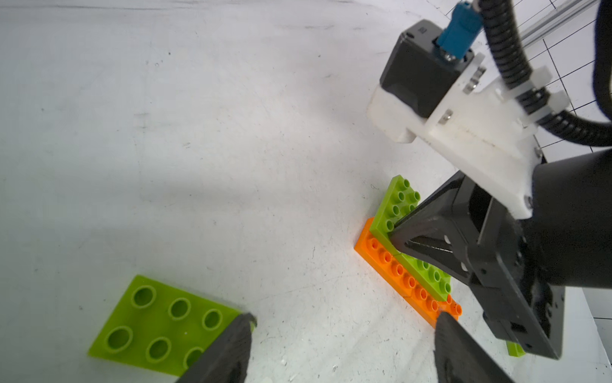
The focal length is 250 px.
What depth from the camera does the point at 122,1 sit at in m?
0.17

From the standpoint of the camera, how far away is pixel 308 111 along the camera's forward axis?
221 mm

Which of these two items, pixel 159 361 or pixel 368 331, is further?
pixel 368 331

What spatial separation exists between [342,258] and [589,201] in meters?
0.14

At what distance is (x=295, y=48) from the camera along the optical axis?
9.20 inches

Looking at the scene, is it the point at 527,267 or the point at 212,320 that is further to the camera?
the point at 212,320

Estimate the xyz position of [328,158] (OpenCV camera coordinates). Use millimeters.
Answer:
(21, -27, 218)

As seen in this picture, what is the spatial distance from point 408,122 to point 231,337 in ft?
0.36

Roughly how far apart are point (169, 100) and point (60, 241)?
0.09 metres

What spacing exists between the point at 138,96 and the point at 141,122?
1.6 cm

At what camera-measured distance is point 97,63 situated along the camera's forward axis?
14.9cm

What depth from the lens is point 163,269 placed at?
141mm

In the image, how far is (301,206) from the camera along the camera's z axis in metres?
0.19

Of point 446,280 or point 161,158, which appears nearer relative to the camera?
point 161,158

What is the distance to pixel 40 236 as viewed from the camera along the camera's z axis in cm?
12.2

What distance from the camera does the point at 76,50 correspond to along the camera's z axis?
0.15m

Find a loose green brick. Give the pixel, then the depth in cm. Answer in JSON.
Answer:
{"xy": [155, 324], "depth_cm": 12.5}

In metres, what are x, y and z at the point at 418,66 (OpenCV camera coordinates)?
(0.048, -0.050, 0.103)
